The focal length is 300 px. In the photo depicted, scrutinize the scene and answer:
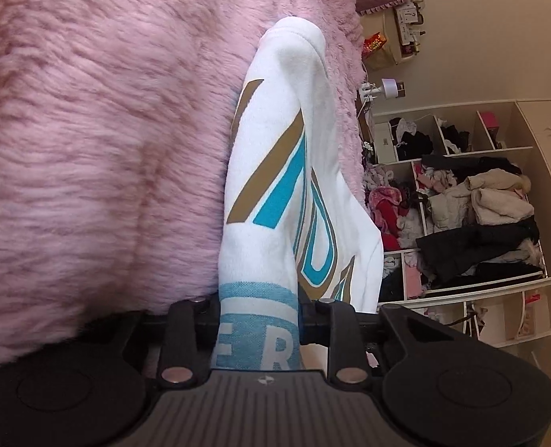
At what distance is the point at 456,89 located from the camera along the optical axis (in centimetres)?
213.5

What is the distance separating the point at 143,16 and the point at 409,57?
2.302m

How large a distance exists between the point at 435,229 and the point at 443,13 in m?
1.668

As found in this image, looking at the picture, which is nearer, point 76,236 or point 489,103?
point 76,236

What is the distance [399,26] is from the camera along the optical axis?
1.512m

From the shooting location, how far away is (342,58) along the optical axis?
37.22 inches

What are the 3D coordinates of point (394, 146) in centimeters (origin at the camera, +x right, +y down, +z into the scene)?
(109.4, -69.7, 252.2)

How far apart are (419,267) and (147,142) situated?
2.222 metres

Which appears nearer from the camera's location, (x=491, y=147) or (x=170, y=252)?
(x=170, y=252)

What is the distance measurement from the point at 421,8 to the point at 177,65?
91.43 inches

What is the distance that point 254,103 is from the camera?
13.5cm

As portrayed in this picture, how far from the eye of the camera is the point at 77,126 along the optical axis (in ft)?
0.205

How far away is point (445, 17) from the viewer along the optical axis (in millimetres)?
1532

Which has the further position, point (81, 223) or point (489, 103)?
point (489, 103)

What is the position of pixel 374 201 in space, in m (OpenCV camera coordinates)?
(0.789, -0.171, 2.296)

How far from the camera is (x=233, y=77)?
143mm

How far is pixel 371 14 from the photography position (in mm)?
1444

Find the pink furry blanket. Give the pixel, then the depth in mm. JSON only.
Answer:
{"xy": [84, 131], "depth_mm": 65}

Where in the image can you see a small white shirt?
(283, 175)
